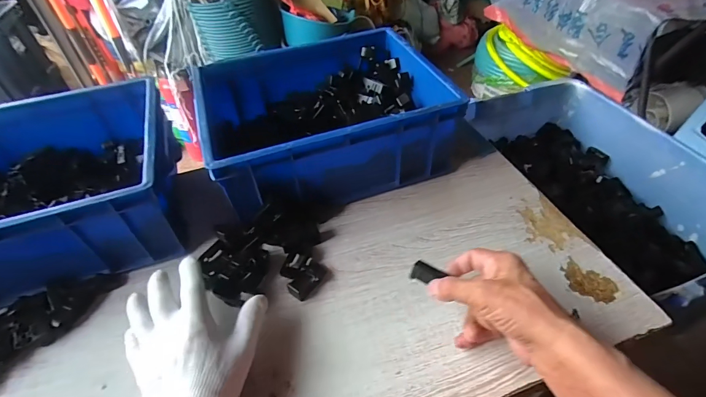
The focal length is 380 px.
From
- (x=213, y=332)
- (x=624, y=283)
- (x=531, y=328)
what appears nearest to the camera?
(x=531, y=328)

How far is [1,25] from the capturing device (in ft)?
5.518

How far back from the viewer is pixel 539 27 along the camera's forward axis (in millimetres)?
1401

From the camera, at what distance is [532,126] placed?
89.8cm

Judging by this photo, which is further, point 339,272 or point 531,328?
point 339,272

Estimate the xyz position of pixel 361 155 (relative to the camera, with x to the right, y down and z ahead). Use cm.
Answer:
(1.1, -5.6, 49.8)

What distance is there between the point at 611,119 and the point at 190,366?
34.50 inches

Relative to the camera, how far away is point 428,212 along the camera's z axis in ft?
1.712

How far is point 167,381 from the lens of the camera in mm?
332

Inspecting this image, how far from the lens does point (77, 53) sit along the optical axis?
1.623 metres

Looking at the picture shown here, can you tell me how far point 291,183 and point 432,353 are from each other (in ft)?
0.841

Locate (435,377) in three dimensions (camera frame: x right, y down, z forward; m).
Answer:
(0.082, 0.178, 0.374)

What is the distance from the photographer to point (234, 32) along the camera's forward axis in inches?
56.14

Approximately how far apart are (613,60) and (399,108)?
3.014ft

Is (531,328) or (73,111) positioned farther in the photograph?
(73,111)

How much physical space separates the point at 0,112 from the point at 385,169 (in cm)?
53.6

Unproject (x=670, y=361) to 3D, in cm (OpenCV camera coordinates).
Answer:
(100.3, 51.5, 118.8)

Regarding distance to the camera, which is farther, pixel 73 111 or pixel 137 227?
pixel 73 111

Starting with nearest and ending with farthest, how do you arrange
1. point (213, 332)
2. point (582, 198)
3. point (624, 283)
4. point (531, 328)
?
point (531, 328) → point (213, 332) → point (624, 283) → point (582, 198)

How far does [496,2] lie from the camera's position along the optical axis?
165.5 cm

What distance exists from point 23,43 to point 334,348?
223.0cm

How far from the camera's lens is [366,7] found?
191.6 centimetres

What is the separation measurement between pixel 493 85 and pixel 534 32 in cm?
51.1
